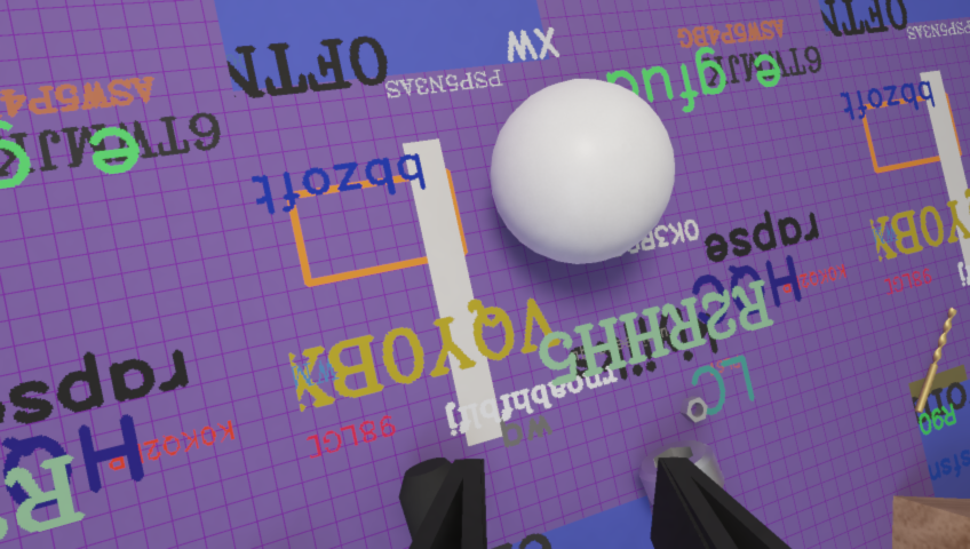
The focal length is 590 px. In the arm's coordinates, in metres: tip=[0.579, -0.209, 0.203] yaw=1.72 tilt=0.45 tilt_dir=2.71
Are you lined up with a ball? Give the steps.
Ball: pixel (582, 170)
Where the gripper would land: (434, 408)
Offset right in the picture ≈ 0.034 m
Offset up in the picture ≈ 0.081 m
Picture right, in the arm's axes = (cos(yaw), sin(yaw)) = (cos(1.72), sin(1.72)) = (-0.149, 0.989)
Picture up, in the arm's axes = (-sin(yaw), cos(yaw)) = (-0.989, -0.149)
Move = offset right * picture right + offset up * picture up = 0.034 * (-0.149, 0.989) + 0.081 * (-0.989, -0.149) = (-0.085, 0.022) m
Goal = tip + move = (0.579, -0.209) + (-0.085, 0.022) = (0.494, -0.187) m
Distance to move = sqrt((-0.085)^2 + 0.022^2) = 0.088 m
Lined up (within 0.02 m)? 0.088 >= 0.02, so no
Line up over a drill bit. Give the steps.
Drill bit: pixel (933, 364)
Where the gripper would land: (434, 408)
Offset right in the picture ≈ 0.259 m
Offset up in the picture ≈ 0.013 m
Picture right, in the arm's axes = (cos(yaw), sin(yaw)) = (cos(1.72), sin(1.72)) = (-0.149, 0.989)
Picture up, in the arm's axes = (-sin(yaw), cos(yaw)) = (-0.989, -0.149)
Move = offset right * picture right + offset up * picture up = 0.259 * (-0.149, 0.989) + 0.013 * (-0.989, -0.149) = (-0.051, 0.254) m
Goal = tip + move = (0.579, -0.209) + (-0.051, 0.254) = (0.528, 0.045) m
Distance to move = sqrt((-0.051)^2 + 0.254^2) = 0.259 m
Lined up to begin with (within 0.02 m)? 0.259 >= 0.02, so no
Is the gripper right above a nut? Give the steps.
Nut: pixel (699, 411)
Where the gripper would land: (434, 408)
Offset right in the picture ≈ 0.118 m
Offset up in the picture ≈ -0.006 m
Picture right, in the arm's axes = (cos(yaw), sin(yaw)) = (cos(1.72), sin(1.72)) = (-0.149, 0.989)
Picture up, in the arm's axes = (-sin(yaw), cos(yaw)) = (-0.989, -0.149)
Move = offset right * picture right + offset up * picture up = 0.118 * (-0.149, 0.989) + (-0.006) * (-0.989, -0.149) = (-0.012, 0.118) m
Goal = tip + move = (0.579, -0.209) + (-0.012, 0.118) = (0.567, -0.091) m
Distance to move = sqrt((-0.012)^2 + 0.118^2) = 0.119 m
Lined up (within 0.02 m)? 0.119 >= 0.02, so no
